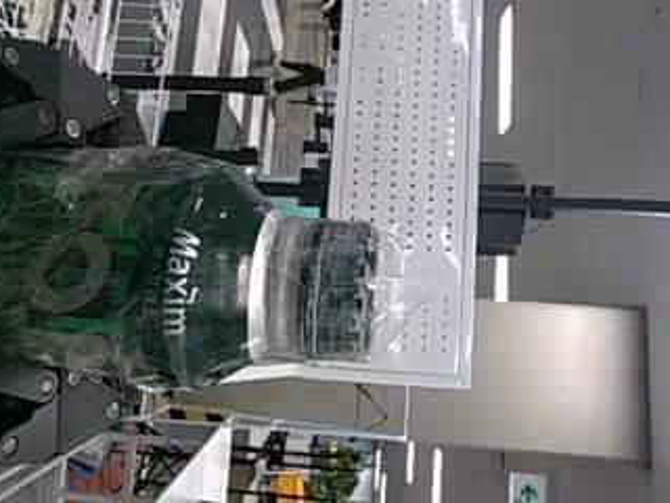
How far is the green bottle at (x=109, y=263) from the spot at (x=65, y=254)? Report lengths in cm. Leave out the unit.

1.1

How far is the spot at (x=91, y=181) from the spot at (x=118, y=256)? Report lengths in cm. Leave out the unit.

2.3

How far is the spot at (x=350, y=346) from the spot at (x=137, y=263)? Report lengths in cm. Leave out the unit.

4.9

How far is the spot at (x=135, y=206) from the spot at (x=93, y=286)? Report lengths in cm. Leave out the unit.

1.9

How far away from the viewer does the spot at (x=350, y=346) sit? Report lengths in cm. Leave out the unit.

10.0

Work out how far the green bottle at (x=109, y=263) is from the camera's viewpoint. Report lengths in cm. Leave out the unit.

9.5

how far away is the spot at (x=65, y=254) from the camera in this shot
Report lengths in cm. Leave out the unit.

9.6

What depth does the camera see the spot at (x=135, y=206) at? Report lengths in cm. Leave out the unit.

9.8

